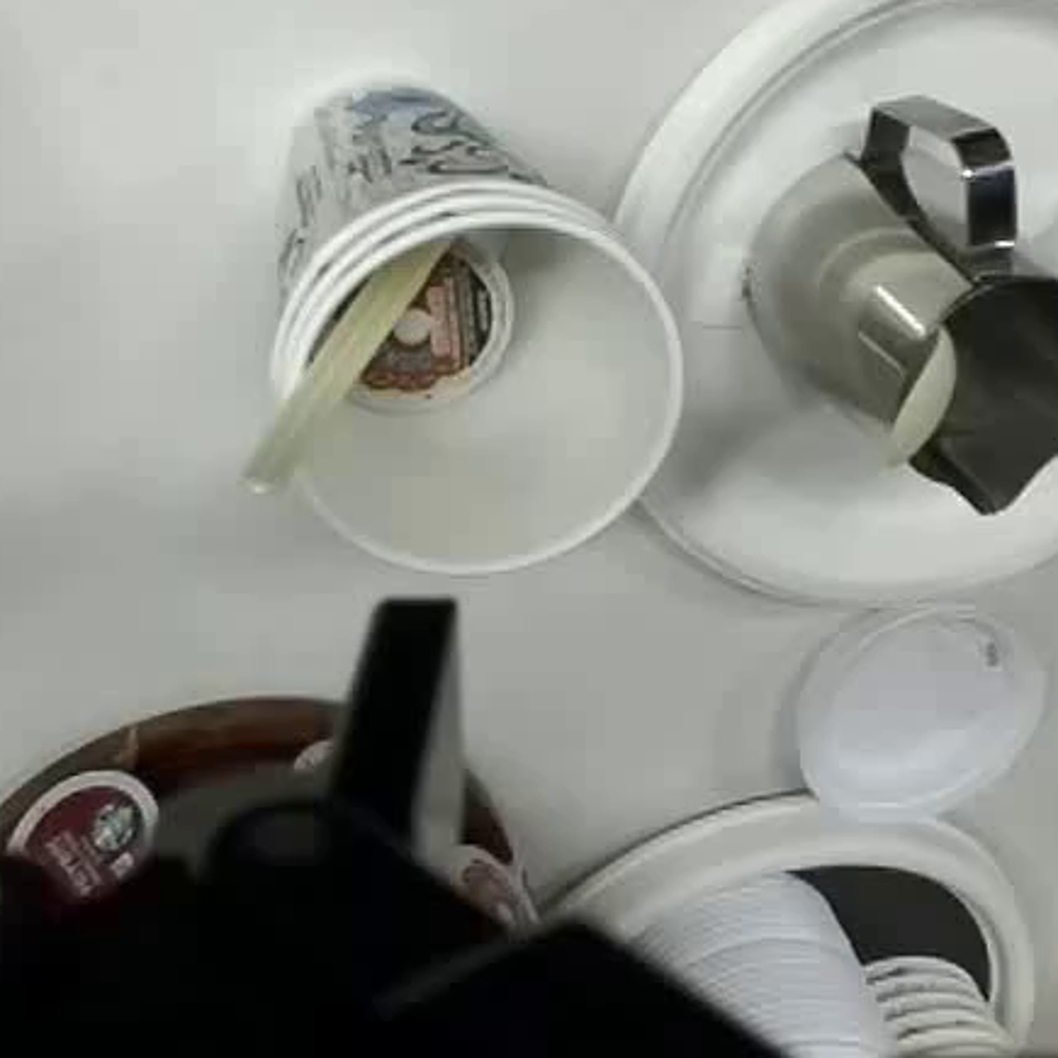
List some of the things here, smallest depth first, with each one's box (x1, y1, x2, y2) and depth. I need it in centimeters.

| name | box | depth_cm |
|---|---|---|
| white paper cup | [268, 85, 681, 574] | 42.3 |
| white paper plate | [550, 795, 1036, 1039] | 62.2 |
| white plastic lid | [790, 606, 1048, 820] | 63.6 |

